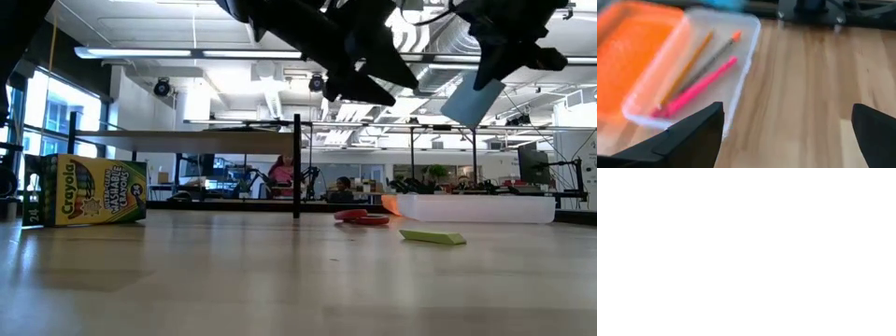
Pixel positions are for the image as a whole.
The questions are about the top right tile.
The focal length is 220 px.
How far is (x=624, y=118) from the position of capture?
31.9cm

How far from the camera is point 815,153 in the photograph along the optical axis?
262mm

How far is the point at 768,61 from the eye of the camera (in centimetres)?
36.0

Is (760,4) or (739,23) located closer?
(739,23)

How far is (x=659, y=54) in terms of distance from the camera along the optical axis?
1.104 ft

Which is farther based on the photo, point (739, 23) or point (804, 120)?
point (739, 23)

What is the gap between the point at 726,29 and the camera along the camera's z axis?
1.345 feet

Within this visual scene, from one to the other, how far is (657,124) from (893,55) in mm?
377

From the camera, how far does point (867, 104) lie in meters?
0.29

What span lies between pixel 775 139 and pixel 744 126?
4.6cm

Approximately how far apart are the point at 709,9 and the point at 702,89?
188mm

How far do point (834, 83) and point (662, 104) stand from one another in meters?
0.25

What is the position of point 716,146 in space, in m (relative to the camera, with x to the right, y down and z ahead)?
(-0.012, 0.027, 0.096)

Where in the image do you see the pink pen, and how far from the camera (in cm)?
[695, 88], 32.8 cm

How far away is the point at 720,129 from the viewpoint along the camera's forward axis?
0.332ft

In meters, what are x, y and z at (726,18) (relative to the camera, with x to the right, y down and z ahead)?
(-0.035, -0.115, 0.387)

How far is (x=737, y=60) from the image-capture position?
0.36 meters

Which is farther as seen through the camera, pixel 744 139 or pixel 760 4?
pixel 760 4
